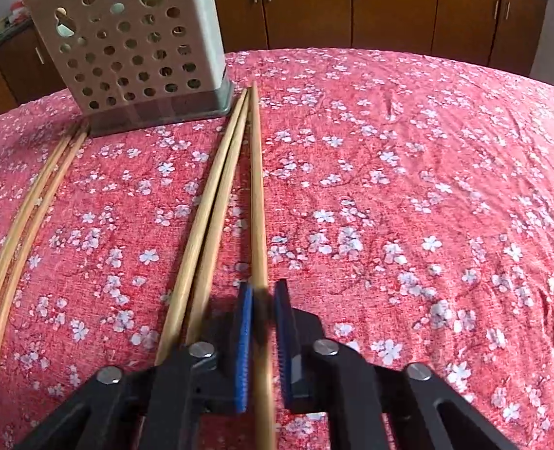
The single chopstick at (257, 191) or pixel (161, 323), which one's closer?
Pixel (161, 323).
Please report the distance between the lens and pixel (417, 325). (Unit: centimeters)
11.7 centimeters.
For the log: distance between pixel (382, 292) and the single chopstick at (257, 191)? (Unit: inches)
3.3 inches.
